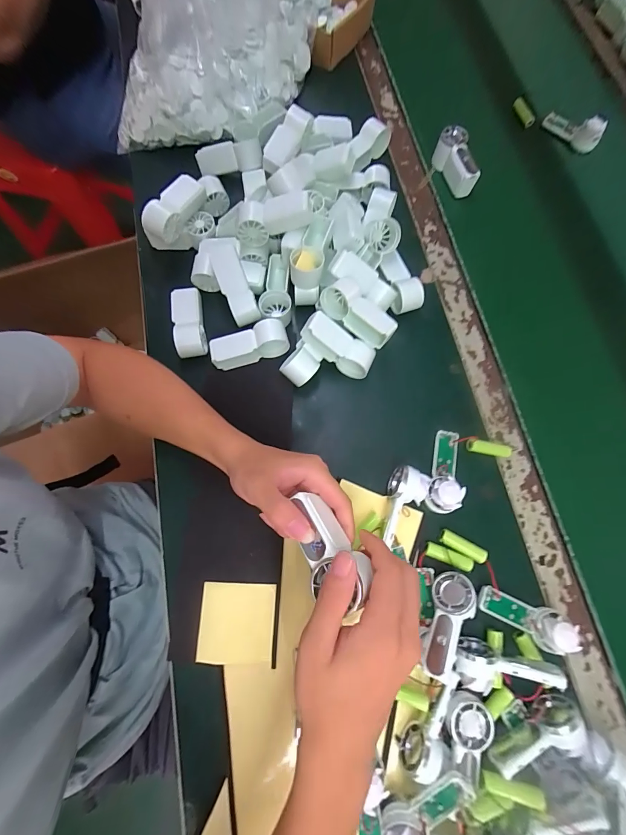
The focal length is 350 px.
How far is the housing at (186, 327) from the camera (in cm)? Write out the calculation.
Edges: (183, 288), (192, 357)
Actual size ≈ 9.0 cm
Size in pixels = √((192 - 183)² + (357 - 288)²) = 70 px
Depth = focal length · actual size / size in pixels = 350 · 9.0 / 70 = 45.0 cm
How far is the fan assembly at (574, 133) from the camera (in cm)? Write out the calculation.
Edges: (541, 125), (607, 125)
Actual size ≈ 11.1 cm
Size in pixels = 607 - 541 = 66 px
Depth = focal length · actual size / size in pixels = 350 · 11.1 / 66 = 58.9 cm
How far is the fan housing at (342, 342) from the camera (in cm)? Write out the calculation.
Edges: (305, 324), (369, 370)
Actual size ≈ 9.5 cm
Size in pixels = √((369 - 305)² + (370 - 324)²) = 79 px
Depth = focal length · actual size / size in pixels = 350 · 9.5 / 79 = 42.1 cm
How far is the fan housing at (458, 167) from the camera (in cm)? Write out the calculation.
Edges: (443, 129), (466, 197)
Actual size ≈ 11.0 cm
Size in pixels = √((466 - 443)² + (197 - 129)²) = 72 px
Depth = focal length · actual size / size in pixels = 350 · 11.0 / 72 = 53.5 cm
